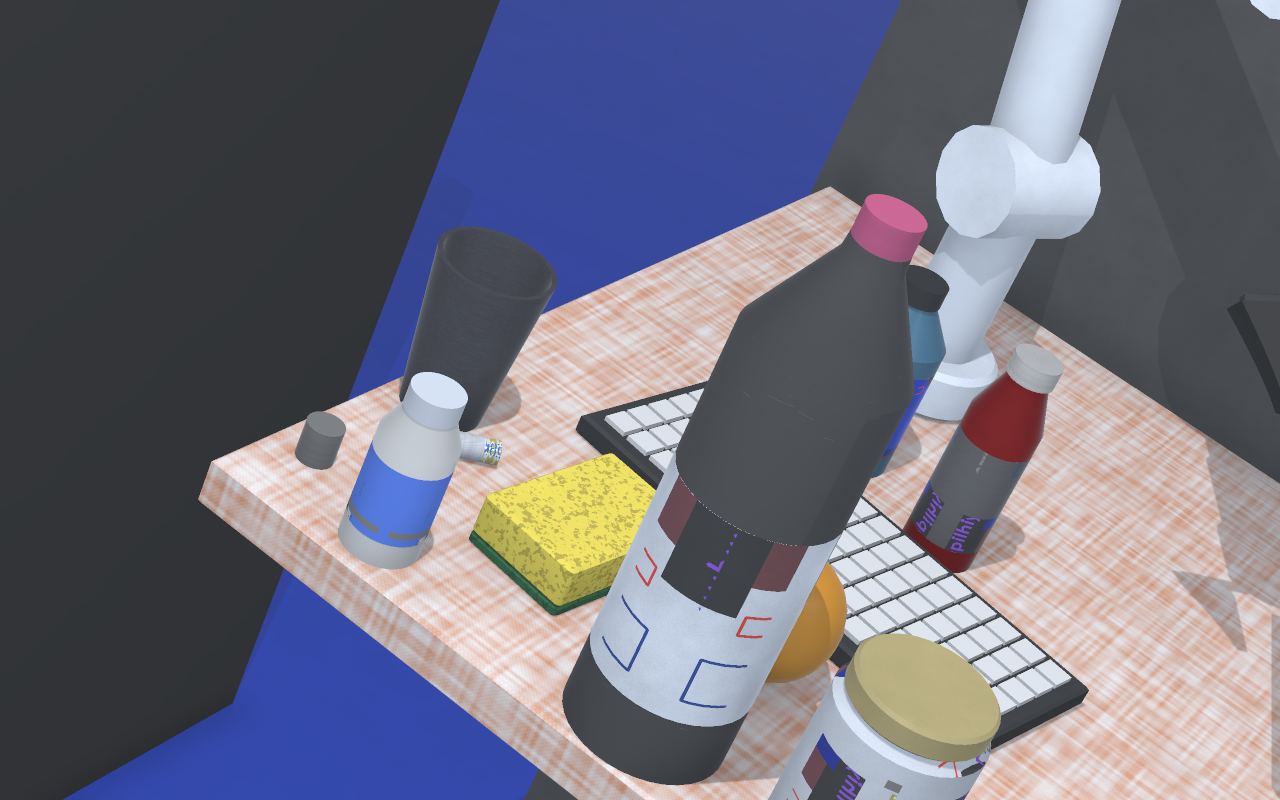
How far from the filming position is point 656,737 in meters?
1.227

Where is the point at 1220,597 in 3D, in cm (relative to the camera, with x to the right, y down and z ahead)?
(36.4, 12.4, 159.5)

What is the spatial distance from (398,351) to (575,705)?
1785mm

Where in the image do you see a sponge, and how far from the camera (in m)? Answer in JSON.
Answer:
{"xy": [565, 530], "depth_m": 1.332}

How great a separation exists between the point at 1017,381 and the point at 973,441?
45 millimetres

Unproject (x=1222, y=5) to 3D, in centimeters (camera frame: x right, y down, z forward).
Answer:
(38.5, -26.1, 168.1)

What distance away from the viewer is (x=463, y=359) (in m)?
1.392

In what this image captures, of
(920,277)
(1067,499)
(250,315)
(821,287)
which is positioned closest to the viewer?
(821,287)

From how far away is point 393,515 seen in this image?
128.4 centimetres

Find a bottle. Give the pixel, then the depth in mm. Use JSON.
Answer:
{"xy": [751, 507], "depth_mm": 1156}

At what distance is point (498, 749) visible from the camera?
8.155 ft

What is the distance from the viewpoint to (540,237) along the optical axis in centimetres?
336.1

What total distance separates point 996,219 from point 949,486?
187 mm

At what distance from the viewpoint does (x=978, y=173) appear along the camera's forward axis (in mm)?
1572

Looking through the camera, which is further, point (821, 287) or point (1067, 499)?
point (1067, 499)

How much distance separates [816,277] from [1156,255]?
0.684m

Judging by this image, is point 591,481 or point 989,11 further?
point 989,11

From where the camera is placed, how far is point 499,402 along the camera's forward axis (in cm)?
147.1

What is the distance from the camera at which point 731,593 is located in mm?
1180
